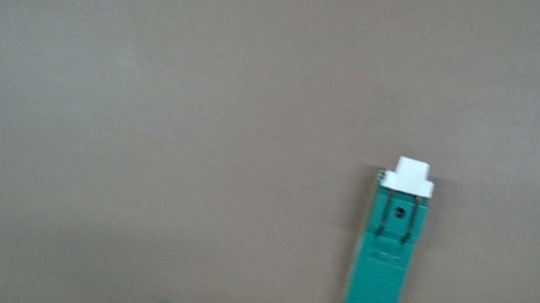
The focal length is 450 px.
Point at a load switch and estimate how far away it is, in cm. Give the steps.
Pixel: (393, 253)
Edges: (363, 230), (415, 246)
Apparent size = √((415 − 363)² + (246 − 230)²) = 54 px
True size ≈ 4.4 cm
Depth = focal length × true size ÷ apparent size = 450 × 4.4 ÷ 54 = 36.7 cm
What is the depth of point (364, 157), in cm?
40.1
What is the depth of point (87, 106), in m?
0.403
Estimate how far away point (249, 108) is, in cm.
40.2
